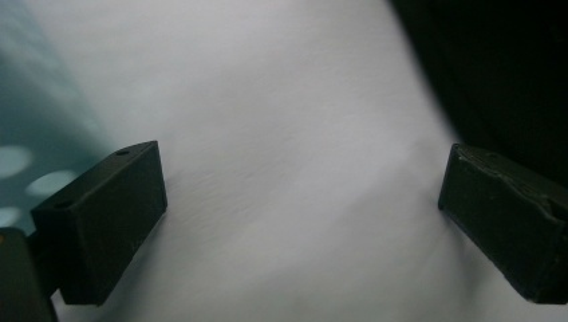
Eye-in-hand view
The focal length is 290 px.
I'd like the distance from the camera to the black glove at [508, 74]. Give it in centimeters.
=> 12.2 cm.
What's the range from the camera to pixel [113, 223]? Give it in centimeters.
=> Roughly 6.2 cm.
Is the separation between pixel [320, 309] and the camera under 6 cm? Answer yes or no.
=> No.
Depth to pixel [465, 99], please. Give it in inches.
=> The camera is 4.5 in from pixel [465, 99].
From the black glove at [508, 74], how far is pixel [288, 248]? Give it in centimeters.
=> Around 11.8 cm.
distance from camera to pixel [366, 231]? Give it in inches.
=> The camera is 3.6 in from pixel [366, 231].
